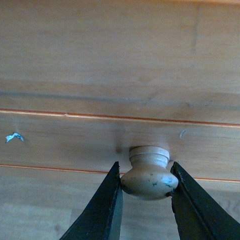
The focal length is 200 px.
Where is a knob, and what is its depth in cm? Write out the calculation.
Location: (148, 178)
Endpoints: (149, 145), (149, 200)
Span in the image = 200 - 145 = 55 px
True span: about 2.2 cm
Distance from the camera = focal length * true span / span in the image = 200 * 2.2 / 55 = 8.0 cm
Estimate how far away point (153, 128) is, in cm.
7.2
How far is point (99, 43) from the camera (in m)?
0.046
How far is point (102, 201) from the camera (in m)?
0.070
